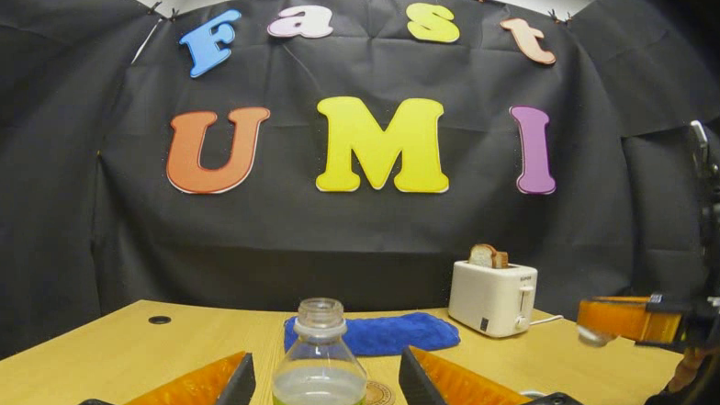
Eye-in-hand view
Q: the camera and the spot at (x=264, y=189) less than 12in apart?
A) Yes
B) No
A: B
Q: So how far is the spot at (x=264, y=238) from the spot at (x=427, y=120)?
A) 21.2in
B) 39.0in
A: A
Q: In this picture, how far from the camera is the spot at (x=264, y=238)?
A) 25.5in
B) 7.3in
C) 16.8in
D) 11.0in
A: A
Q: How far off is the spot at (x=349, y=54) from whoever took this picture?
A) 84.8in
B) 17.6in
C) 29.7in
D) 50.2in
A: C
